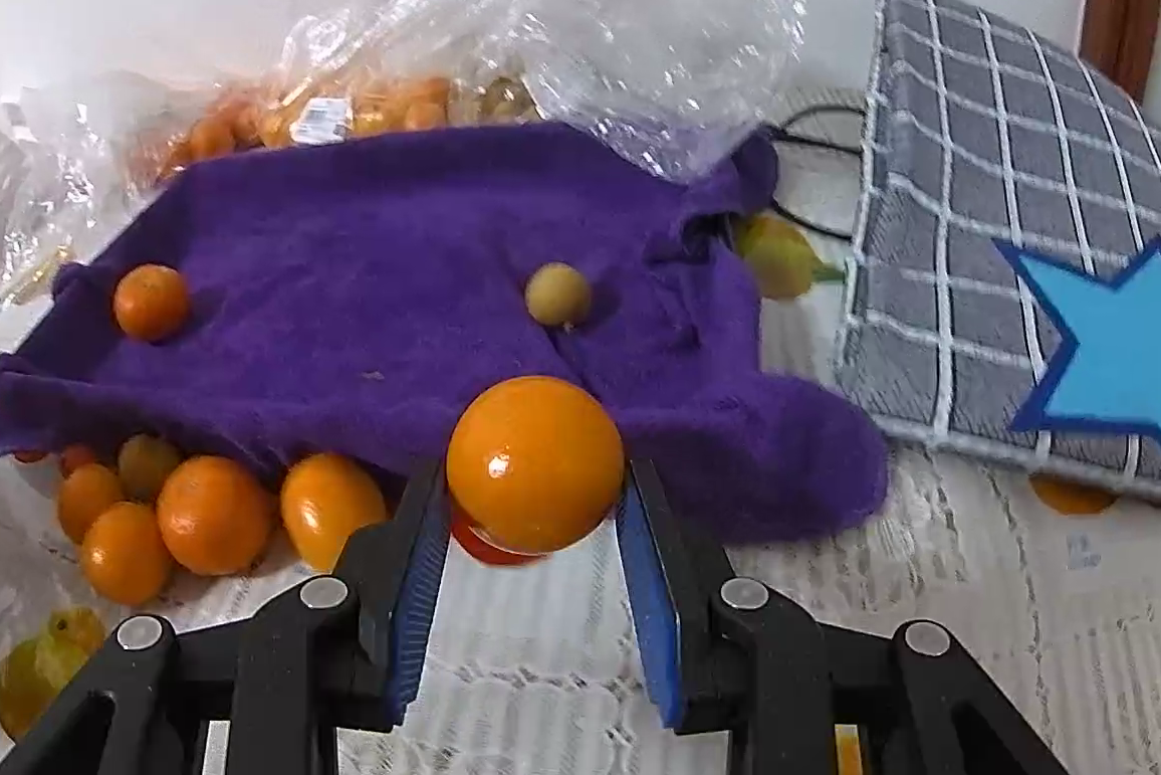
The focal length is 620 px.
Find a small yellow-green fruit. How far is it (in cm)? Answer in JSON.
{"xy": [557, 292], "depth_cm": 23.0}
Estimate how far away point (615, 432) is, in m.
0.114
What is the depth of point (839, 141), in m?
0.329
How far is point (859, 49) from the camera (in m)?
0.413
